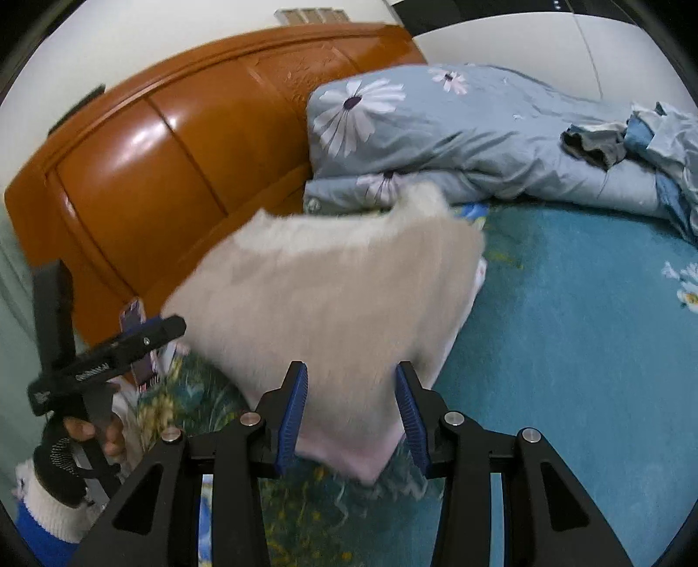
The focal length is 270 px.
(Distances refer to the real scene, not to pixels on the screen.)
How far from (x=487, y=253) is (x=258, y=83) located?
661mm

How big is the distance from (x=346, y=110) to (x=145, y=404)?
66.9 centimetres

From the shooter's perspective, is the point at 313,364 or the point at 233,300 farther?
the point at 233,300

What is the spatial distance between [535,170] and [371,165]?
11.78 inches

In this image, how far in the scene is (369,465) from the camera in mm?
147

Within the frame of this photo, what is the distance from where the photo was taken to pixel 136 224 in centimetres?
38.6

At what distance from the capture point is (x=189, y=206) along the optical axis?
46.0cm

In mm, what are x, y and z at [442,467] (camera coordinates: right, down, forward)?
(27, 49, 63)

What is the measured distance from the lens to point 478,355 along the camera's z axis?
0.675 feet

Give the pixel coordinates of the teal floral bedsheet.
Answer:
[567,349]

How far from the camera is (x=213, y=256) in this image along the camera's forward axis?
323 mm

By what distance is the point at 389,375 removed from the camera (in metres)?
0.13

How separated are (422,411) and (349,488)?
0.444ft

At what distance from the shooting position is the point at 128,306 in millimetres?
375

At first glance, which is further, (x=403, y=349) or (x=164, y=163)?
(x=164, y=163)

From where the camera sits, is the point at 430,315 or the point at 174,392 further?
the point at 174,392

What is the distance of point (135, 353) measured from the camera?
14.1cm

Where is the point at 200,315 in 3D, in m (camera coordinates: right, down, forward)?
(-0.142, 0.015, 0.231)
